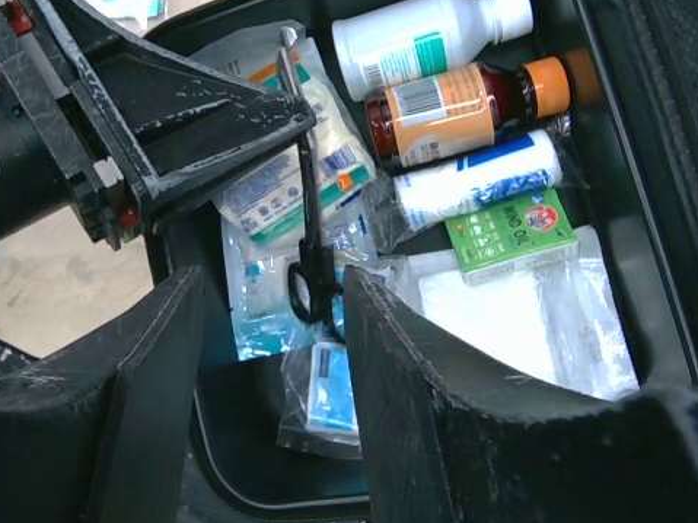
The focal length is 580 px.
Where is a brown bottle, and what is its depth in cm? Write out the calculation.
Location: (449, 114)
Edges: (372, 135), (567, 80)
Size in pixels = sqrt((567 - 372)^2 + (135 - 80)^2) = 203 px
True size ≈ 9.8 cm
Depth = focal length * true size / size in pixels = 580 * 9.8 / 203 = 28.0 cm
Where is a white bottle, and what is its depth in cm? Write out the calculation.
Location: (430, 34)
Edges: (340, 63), (530, 1)
Size in pixels = sqrt((530 - 340)^2 + (63 - 1)^2) = 200 px
True size ≈ 9.9 cm
Depth = focal length * true size / size in pixels = 580 * 9.9 / 200 = 28.7 cm
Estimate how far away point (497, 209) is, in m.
0.299
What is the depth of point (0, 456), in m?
0.049
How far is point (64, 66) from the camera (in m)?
0.203
